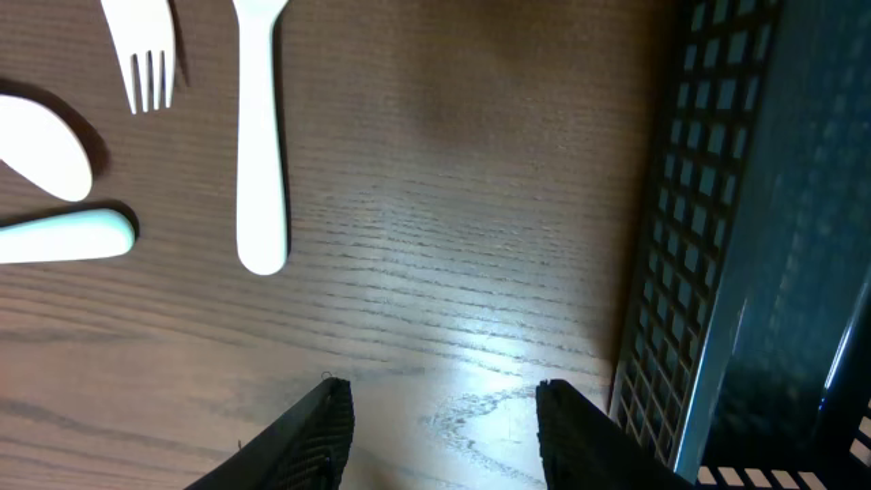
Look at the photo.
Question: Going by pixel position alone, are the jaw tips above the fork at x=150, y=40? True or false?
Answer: False.

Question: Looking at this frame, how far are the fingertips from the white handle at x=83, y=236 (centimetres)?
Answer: Approx. 19.2 centimetres.

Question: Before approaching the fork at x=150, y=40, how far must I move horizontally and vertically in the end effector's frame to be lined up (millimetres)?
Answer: 113 millimetres left, then 69 millimetres up.

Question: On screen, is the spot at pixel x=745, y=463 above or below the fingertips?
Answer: Below.

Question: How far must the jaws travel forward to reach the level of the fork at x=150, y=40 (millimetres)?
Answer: Approx. 119 millimetres.

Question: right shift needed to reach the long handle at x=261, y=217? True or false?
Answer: False.

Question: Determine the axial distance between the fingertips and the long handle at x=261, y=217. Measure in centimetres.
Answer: Approx. 10.7 centimetres.

